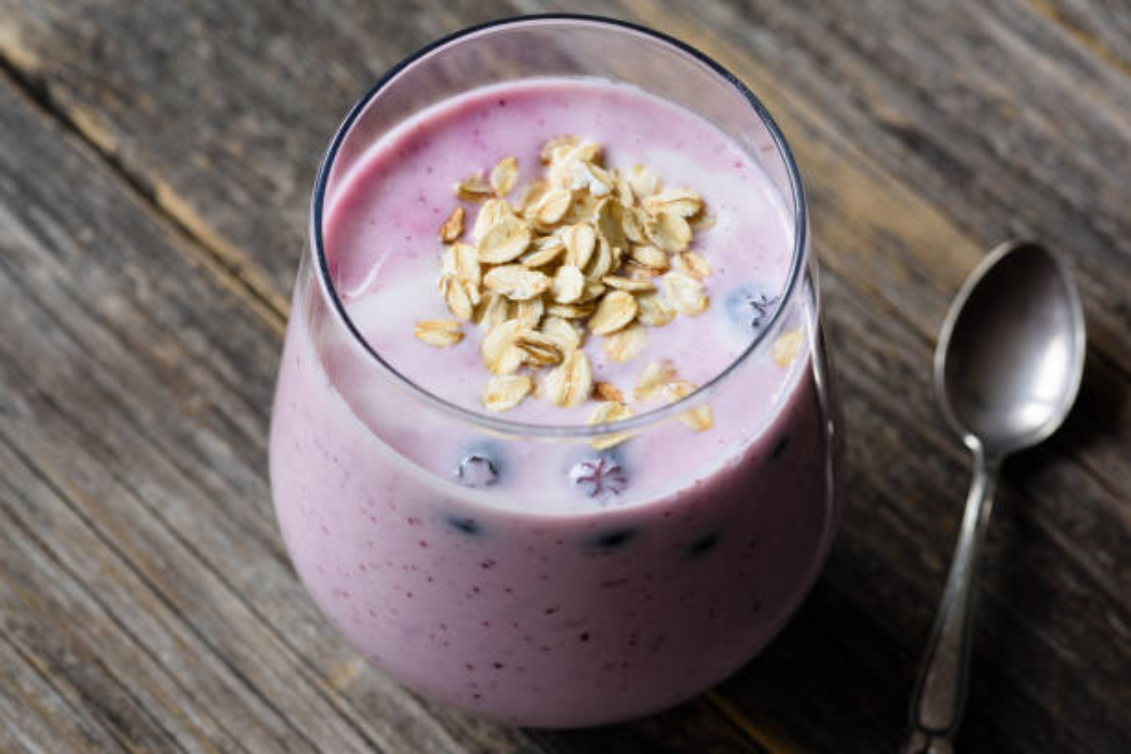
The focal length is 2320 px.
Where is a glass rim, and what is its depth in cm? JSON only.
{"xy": [544, 427], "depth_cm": 32.9}
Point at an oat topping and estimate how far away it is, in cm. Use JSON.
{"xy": [573, 279], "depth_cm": 36.4}
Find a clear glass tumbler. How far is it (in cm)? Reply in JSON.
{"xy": [542, 560], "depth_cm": 35.1}
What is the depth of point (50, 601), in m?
0.440
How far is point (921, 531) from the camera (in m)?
0.453
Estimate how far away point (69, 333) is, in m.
0.467
